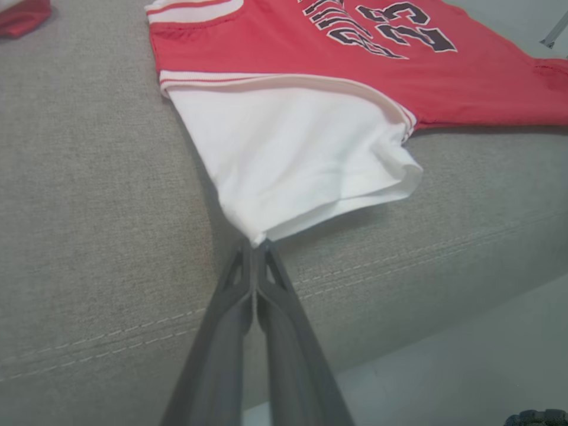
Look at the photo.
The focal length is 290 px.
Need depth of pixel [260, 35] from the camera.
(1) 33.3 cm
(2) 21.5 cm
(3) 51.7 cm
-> (2) 21.5 cm
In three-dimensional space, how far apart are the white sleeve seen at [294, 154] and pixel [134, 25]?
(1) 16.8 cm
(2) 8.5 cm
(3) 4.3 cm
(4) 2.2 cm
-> (1) 16.8 cm
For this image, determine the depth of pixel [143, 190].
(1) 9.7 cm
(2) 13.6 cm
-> (2) 13.6 cm
